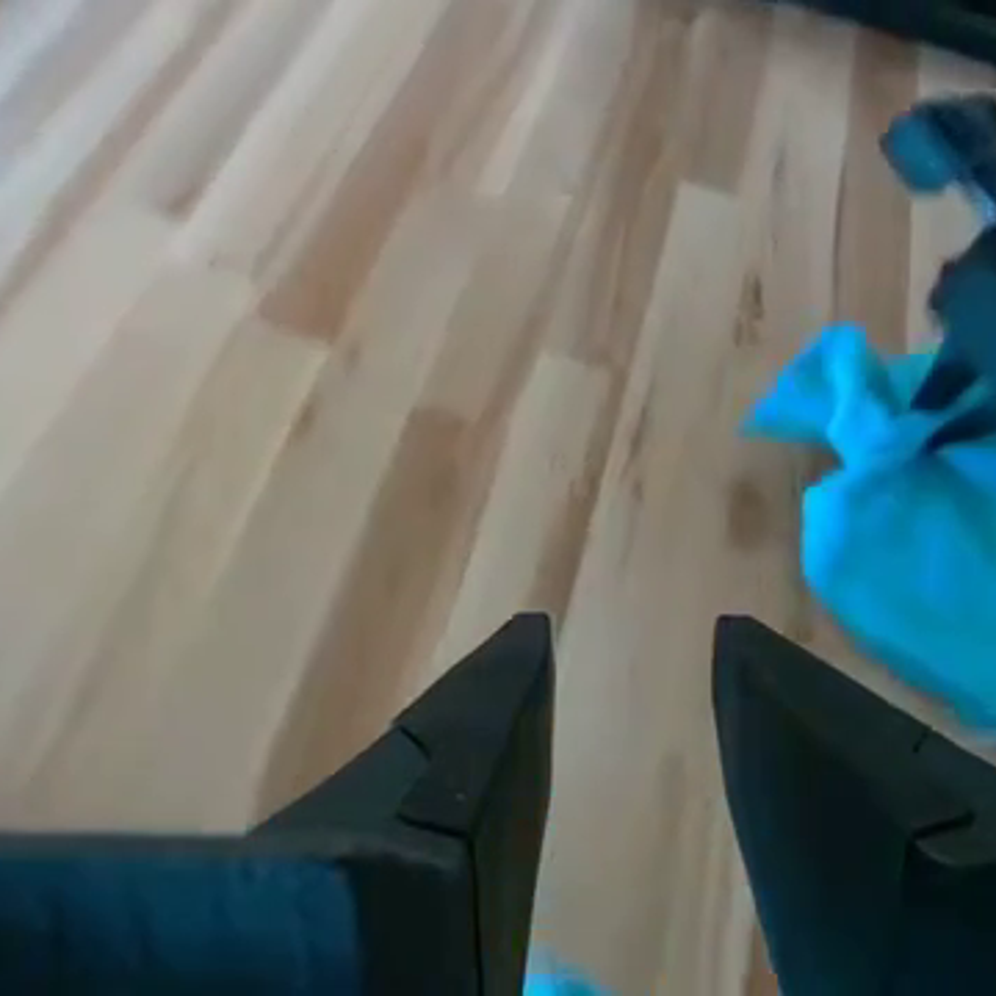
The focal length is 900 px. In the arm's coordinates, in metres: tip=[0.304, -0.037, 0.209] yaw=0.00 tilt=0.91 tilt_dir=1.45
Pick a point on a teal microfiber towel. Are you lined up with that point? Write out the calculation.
Teal microfiber towel: at (978, 540)
Where the gripper would land if lowered vertically: (494, 907)
Offset right in the picture ≈ 0.198 m
Offset up in the picture ≈ 0.144 m
Picture right, in the arm's axes = (cos(yaw), sin(yaw)) = (cos(0.00), sin(0.00)) = (1.000, 0.000)
Picture up, in the arm's axes = (-sin(yaw), cos(yaw)) = (0.000, 1.000)
Move = offset right · picture right + offset up · picture up = 0.198 · (1.000, 0.000) + 0.144 · (0.000, 1.000) = (0.198, 0.144) m
Goal = tip + move = (0.304, -0.037) + (0.198, 0.144) = (0.502, 0.107) m
Distance to move = √(0.198² + 0.144²) = 0.245 m
Lined up (within 0.02 m)? 0.245 ≥ 0.02, so no
